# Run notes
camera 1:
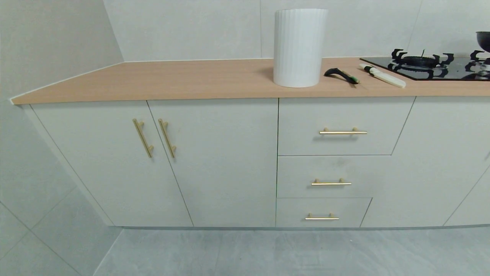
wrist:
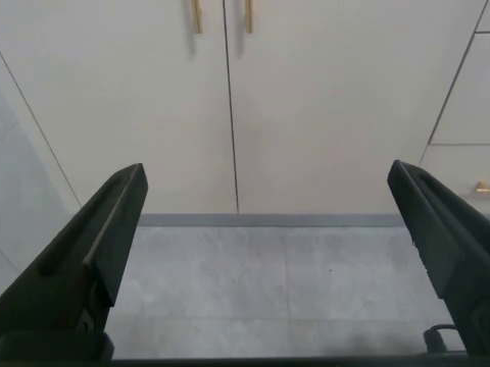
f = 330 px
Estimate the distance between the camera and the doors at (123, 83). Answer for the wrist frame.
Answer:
63.7cm.
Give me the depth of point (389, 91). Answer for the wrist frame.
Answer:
62.4cm.
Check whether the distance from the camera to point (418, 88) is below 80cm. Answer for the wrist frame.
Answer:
Yes.
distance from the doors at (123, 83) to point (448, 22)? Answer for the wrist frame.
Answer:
57.6cm.
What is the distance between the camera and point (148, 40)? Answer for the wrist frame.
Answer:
58.2cm.
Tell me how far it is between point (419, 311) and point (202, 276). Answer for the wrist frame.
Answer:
53.7cm.
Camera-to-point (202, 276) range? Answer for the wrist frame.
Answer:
87.0cm.
